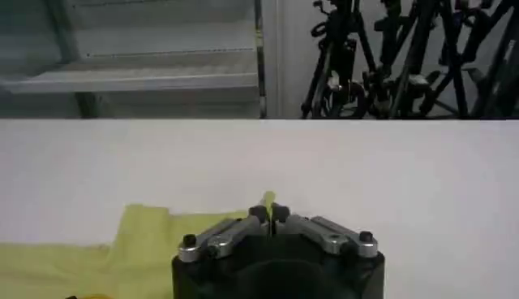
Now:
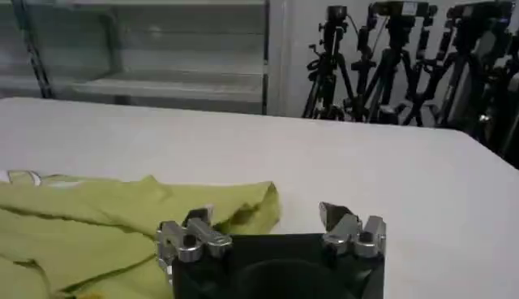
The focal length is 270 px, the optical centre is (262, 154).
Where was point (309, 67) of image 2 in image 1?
[313, 33]
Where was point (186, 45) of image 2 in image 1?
[155, 18]
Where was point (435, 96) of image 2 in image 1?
[477, 57]
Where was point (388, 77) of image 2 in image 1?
[421, 37]
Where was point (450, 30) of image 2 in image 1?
out of view
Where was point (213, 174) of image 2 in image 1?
out of view
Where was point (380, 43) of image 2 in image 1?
out of view
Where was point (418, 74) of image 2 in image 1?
[459, 29]
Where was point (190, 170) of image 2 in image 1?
out of view
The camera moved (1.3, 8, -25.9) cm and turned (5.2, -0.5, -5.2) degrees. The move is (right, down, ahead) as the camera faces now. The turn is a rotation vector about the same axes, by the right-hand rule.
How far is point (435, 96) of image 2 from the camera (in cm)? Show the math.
Same point in image 1: (477, 57)
Lens distortion: small
With the camera's turn undone = (477, 57) rotated by (-5.2, 0.5, 5.2) degrees = (482, 103)
Parallax in x = 482 - 435 = 47 px
Pixels from centre = 482 - 262 = 220 px
Depth = (focal length * move right - pixels from centre * move ahead) / parallax = (270 * 1.3 - 220 * (-25.9)) / 47 = (351 - (-5698)) / 47 = 6049 / 47 = 128.7 cm
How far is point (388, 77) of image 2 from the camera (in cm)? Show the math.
Same point in image 1: (421, 37)
Lens distortion: small
With the camera's turn undone = (421, 37) rotated by (-5.2, 0.5, 5.2) degrees = (428, 79)
Parallax in x = 428 - 388 = 40 px
Pixels from centre = 428 - 262 = 166 px
Depth = (focal length * move right - pixels from centre * move ahead) / parallax = (270 * 1.3 - 166 * (-25.9)) / 40 = (351 - (-4299.4)) / 40 = 4650.4 / 40 = 116.3 cm
